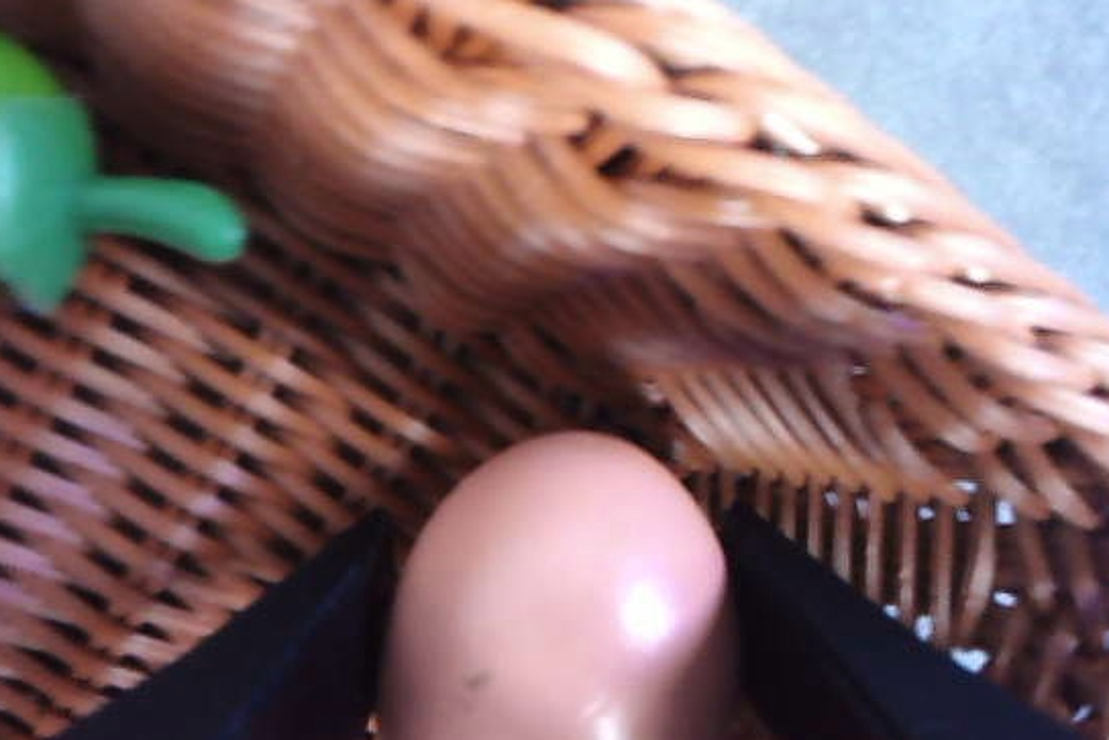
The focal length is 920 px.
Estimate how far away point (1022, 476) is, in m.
0.101
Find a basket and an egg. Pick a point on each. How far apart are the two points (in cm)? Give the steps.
Basket: at (551, 198), depth ≈ 9.2 cm
Egg: at (559, 665), depth ≈ 9.4 cm
Offset in the image plane ≈ 4.7 cm
Depth offset = 9.4 - 9.2 = 0.2 cm
Straight-line distance = √(offset in the image plane² + depth offset²) = √(4.7² + 0.2²) = 4.7 cm
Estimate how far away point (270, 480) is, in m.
0.131
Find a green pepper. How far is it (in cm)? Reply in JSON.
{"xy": [3, 196], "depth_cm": 9.0}
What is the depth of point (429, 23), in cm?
7.9
